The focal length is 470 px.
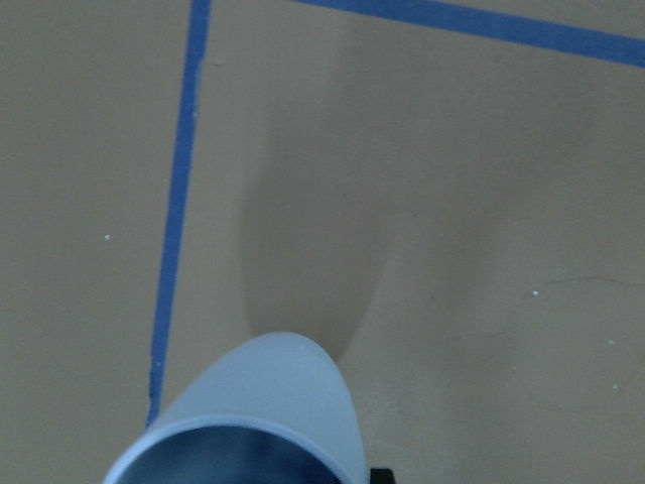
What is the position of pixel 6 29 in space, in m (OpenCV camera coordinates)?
(-0.164, -0.109, 0.240)

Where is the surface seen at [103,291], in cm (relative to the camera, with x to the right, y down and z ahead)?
(-12.5, 2.9, 26.5)

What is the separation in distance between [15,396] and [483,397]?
285 mm

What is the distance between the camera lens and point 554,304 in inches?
8.50

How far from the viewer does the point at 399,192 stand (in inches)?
8.60

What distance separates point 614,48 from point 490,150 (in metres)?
0.06

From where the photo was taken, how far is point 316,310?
0.24 metres

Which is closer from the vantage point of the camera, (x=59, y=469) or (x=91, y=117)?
(x=91, y=117)

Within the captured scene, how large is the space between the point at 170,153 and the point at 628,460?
27.3 centimetres

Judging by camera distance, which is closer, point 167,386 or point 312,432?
point 312,432

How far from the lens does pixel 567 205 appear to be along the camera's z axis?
0.20 m

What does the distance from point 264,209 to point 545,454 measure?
0.617 feet

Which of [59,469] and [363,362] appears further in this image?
[59,469]

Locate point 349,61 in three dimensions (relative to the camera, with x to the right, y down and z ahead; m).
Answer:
(0.012, -0.081, 0.210)

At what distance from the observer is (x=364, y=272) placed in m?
0.23

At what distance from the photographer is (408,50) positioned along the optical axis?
20.4 centimetres

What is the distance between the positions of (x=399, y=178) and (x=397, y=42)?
6.0 cm

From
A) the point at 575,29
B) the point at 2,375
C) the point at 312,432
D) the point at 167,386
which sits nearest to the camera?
the point at 312,432

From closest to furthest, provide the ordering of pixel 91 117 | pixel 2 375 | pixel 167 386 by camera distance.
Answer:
pixel 91 117 < pixel 167 386 < pixel 2 375

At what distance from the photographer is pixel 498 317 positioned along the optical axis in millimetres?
223

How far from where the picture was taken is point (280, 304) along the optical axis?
0.800ft

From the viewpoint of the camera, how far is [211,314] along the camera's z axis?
9.98 inches

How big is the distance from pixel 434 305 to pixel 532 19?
132 millimetres
